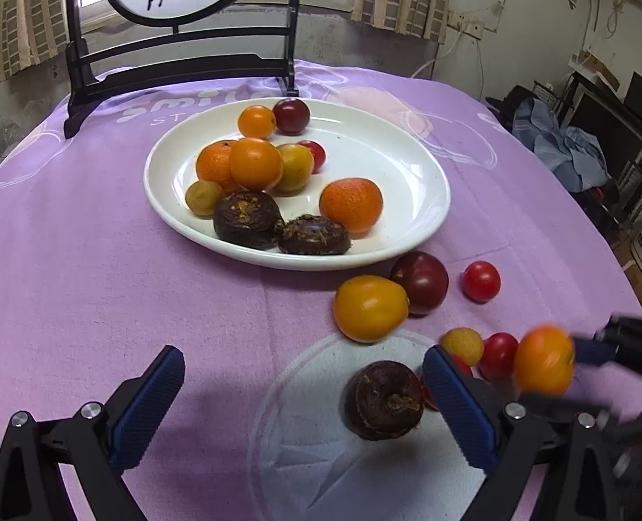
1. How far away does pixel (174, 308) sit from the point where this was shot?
16.0 centimeters
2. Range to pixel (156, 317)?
15.4 centimeters
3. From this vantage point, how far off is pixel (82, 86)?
28.8 centimeters
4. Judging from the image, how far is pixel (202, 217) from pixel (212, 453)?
15.5 centimeters
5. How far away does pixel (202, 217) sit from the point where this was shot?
19.8 centimeters
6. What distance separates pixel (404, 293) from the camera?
15.8 centimeters
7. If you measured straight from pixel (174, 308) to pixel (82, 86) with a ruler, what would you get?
44.4 centimeters
